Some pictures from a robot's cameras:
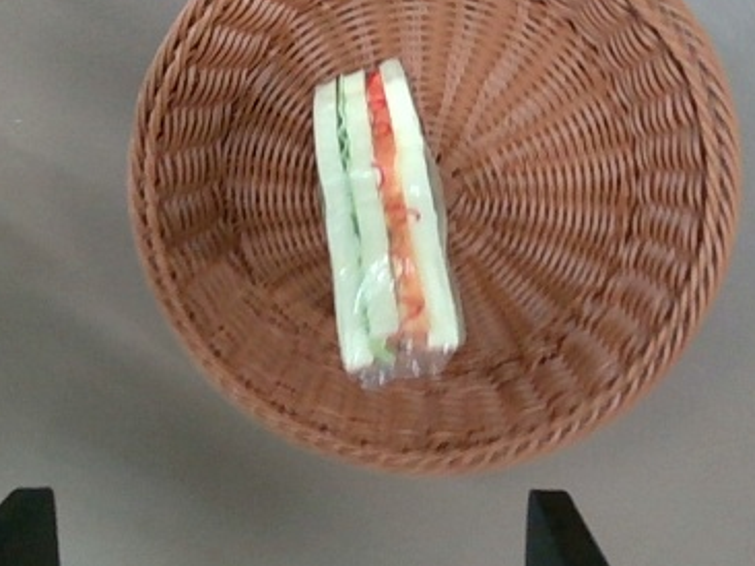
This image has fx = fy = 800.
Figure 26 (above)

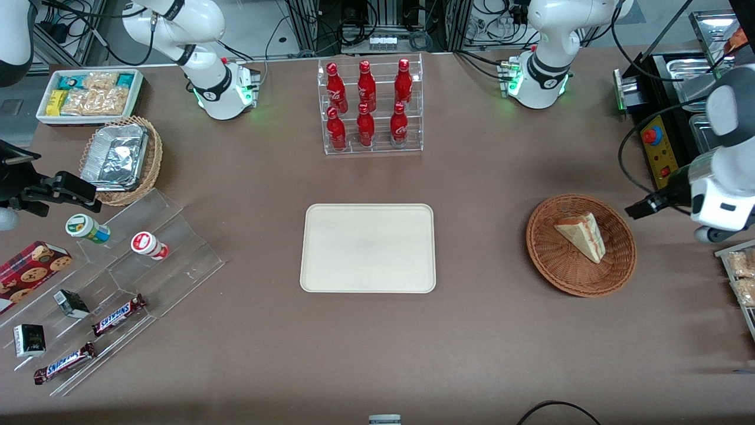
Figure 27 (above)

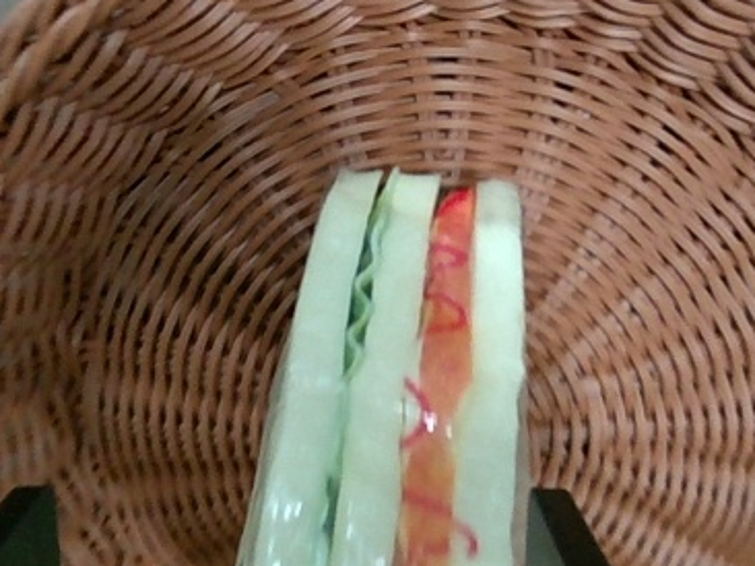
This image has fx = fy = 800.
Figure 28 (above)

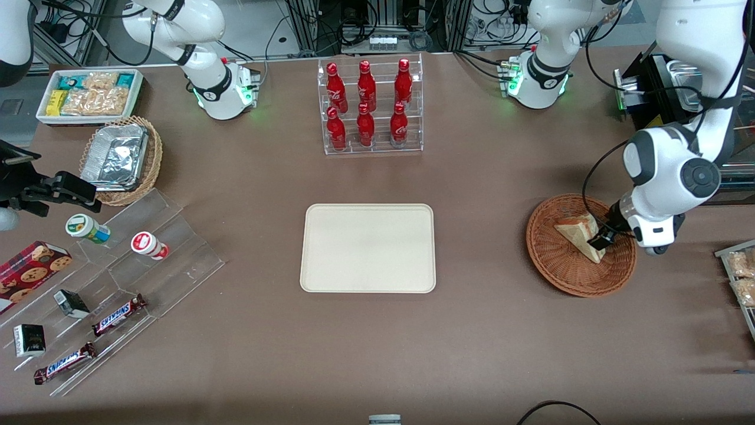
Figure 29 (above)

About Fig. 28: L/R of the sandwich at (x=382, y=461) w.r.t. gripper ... right
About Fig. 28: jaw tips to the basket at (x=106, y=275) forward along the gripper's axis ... 7 centimeters
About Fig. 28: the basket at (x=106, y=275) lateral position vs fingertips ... left: 6 centimeters
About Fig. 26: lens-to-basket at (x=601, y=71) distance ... 40 centimeters
